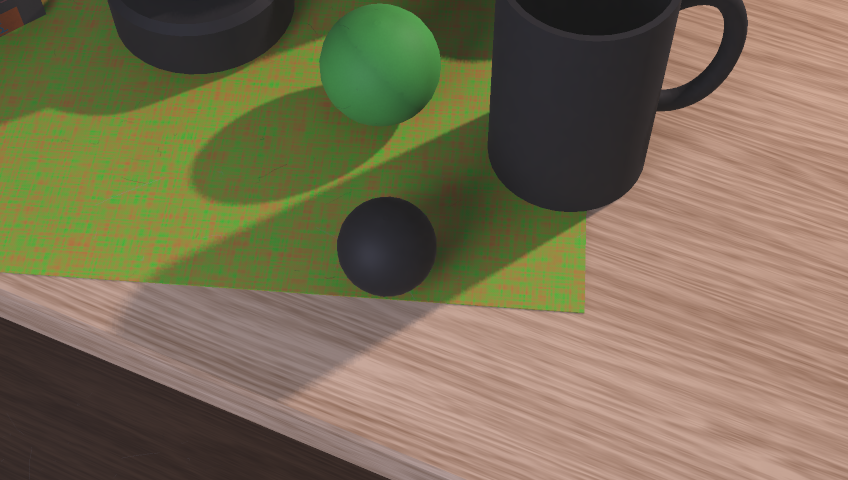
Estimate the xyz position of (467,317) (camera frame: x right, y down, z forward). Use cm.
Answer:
(1.9, 3.4, 53.4)

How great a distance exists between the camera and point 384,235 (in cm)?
50.8

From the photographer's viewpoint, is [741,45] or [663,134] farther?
[663,134]

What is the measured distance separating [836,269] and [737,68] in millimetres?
121

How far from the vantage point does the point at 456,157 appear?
582 mm

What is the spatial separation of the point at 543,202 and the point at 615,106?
7.2 centimetres

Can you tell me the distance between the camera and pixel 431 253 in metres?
0.519

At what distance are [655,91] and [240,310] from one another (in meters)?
0.201

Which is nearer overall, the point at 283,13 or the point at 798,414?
the point at 798,414

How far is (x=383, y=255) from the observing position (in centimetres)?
50.7

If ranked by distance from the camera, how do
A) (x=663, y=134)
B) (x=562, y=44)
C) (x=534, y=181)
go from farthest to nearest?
(x=663, y=134) → (x=534, y=181) → (x=562, y=44)

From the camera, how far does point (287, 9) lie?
617 mm

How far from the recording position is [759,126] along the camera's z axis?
591mm

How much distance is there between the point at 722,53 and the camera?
0.541 m

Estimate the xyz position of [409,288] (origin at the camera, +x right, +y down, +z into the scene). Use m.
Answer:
(-0.006, 0.021, 0.522)

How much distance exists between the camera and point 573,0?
0.552 m

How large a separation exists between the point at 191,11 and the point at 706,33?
0.257 metres
